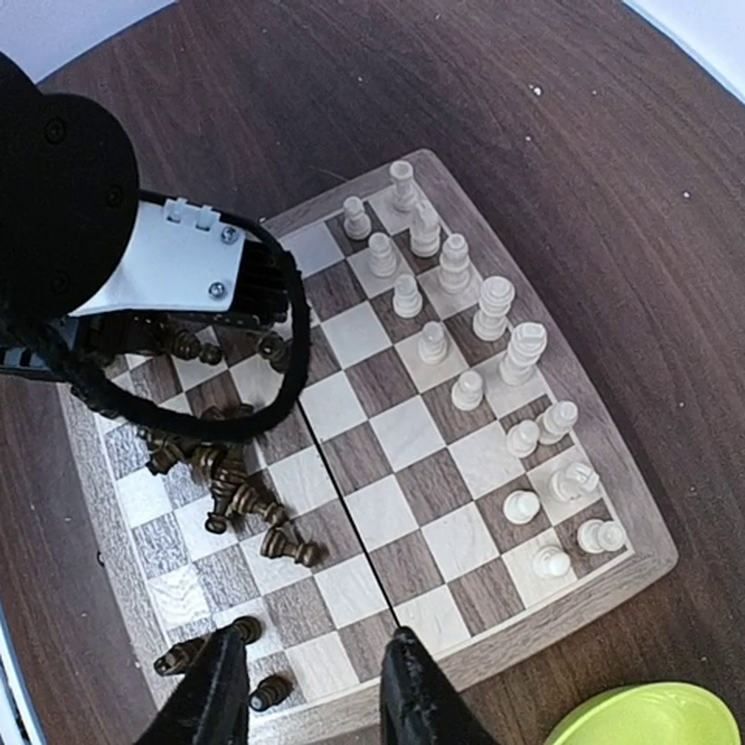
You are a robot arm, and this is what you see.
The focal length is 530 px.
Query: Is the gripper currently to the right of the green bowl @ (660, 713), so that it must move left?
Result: No.
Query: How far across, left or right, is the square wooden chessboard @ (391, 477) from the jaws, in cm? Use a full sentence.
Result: Taken left-right from the claw, the square wooden chessboard @ (391, 477) is located 4.1 cm right.
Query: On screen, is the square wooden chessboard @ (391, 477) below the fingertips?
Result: No.
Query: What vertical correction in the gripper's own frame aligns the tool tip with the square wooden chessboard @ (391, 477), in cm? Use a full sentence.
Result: In the tool frame, the vertical correction needed to align with the square wooden chessboard @ (391, 477) is 6.6 cm down.
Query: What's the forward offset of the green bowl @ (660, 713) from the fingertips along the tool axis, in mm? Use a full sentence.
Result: Looking down the gripper's axis, the fingertips are behind the green bowl @ (660, 713) by 40 mm.
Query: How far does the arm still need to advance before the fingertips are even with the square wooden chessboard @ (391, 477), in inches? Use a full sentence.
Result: The forward distance from the fingertips along the gripper's axis to the square wooden chessboard @ (391, 477) is 6.0 in.
